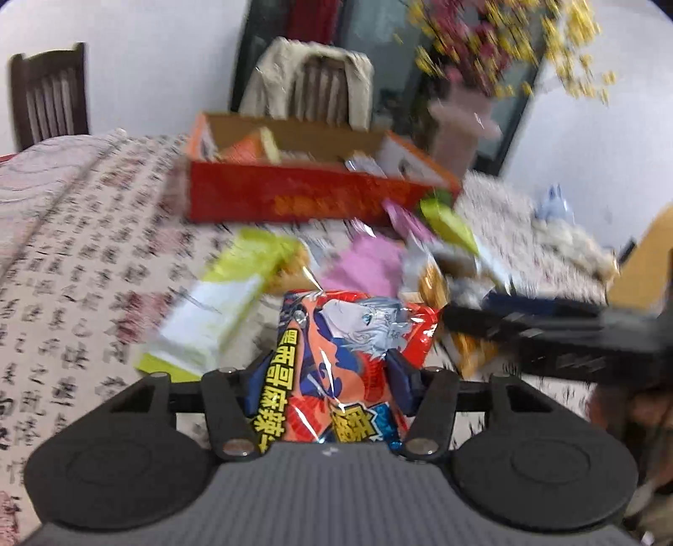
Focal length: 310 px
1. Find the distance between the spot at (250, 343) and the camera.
20.0 cm
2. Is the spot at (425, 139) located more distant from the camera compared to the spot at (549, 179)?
yes
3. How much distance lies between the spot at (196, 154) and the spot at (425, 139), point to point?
378.5 cm
